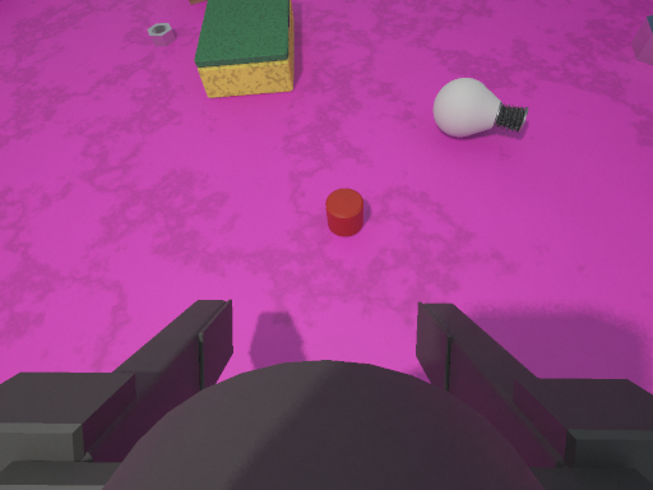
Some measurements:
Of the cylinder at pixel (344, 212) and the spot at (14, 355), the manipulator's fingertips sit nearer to the cylinder at pixel (344, 212).
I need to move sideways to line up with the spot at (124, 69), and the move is 169 mm left.
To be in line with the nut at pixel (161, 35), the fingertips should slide 140 mm left.
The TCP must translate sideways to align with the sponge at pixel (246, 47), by 56 mm left.
